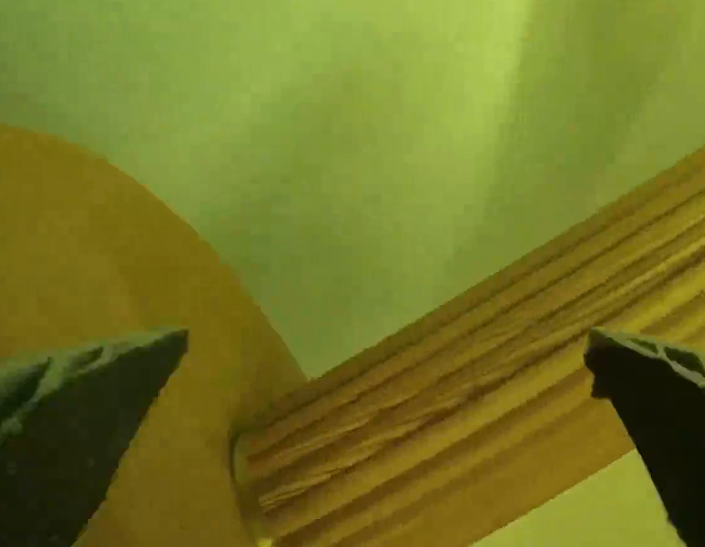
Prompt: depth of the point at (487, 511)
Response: 31.3cm

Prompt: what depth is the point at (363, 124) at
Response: 64.1cm

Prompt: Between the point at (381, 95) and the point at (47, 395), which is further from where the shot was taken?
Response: the point at (381, 95)

